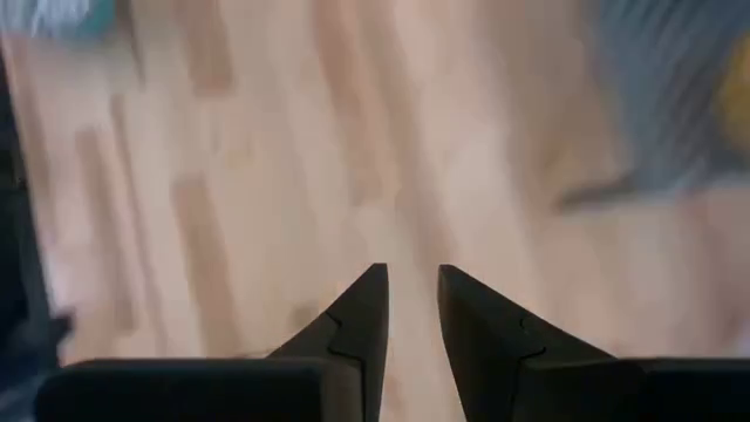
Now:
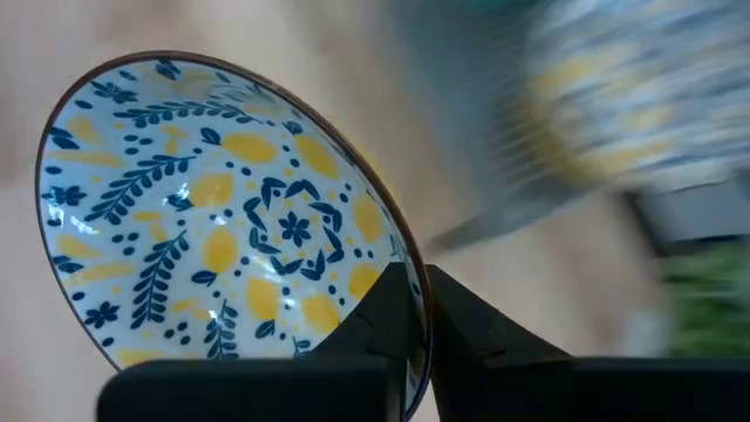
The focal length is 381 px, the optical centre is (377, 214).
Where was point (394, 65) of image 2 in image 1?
[550, 20]
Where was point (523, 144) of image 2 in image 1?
[673, 117]
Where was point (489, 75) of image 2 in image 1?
[651, 39]
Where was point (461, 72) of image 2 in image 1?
[620, 33]
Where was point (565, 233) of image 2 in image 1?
[699, 215]
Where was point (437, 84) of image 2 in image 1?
[592, 45]
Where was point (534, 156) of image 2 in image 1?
[683, 131]
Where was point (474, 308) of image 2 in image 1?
on the gripper
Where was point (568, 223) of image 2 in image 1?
[706, 205]
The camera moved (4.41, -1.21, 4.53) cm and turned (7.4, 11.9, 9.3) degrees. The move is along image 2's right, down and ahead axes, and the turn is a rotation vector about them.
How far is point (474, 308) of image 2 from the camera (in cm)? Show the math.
In image 1: it moves with the camera, so can't triangulate
Estimated depth ≈ 7.6 cm
